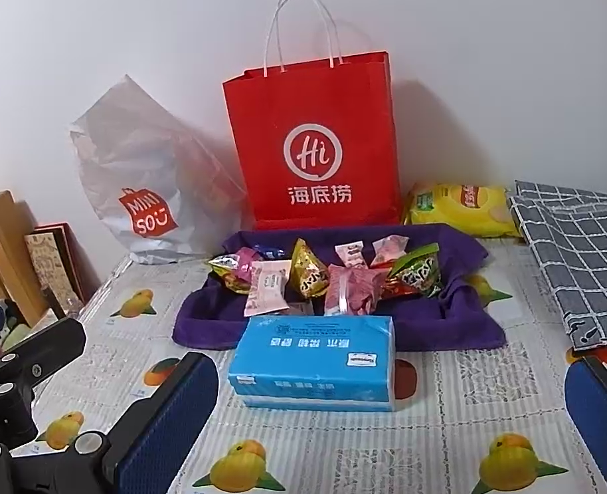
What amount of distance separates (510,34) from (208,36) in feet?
1.623

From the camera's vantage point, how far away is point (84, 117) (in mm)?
493

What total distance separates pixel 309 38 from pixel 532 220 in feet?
1.446

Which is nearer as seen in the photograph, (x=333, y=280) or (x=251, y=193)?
(x=333, y=280)

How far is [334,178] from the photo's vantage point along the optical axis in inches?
22.71

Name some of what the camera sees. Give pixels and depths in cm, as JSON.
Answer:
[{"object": "blue tissue pack", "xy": [318, 363], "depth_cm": 36.8}, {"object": "red paper bag", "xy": [318, 140], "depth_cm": 55.3}, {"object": "yellow chip bag", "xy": [464, 210], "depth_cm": 58.2}, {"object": "purple towel", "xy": [451, 320], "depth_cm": 40.4}]

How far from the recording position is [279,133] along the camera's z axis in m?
0.562

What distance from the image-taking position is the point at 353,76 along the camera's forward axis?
0.488 m

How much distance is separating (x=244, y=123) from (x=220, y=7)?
22.9cm

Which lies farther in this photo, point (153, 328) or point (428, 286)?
point (153, 328)

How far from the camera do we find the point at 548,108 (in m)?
0.556

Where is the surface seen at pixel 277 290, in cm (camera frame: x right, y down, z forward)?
(-3.1, 5.1, 47.9)

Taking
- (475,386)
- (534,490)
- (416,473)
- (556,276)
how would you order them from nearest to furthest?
(534,490)
(416,473)
(475,386)
(556,276)

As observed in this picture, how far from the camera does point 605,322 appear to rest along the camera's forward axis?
0.350m

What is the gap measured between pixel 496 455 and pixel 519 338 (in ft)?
0.498

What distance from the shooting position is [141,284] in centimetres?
64.9

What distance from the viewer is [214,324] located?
0.480 meters

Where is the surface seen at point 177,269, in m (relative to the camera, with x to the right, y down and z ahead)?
(-0.214, 0.038, 0.667)
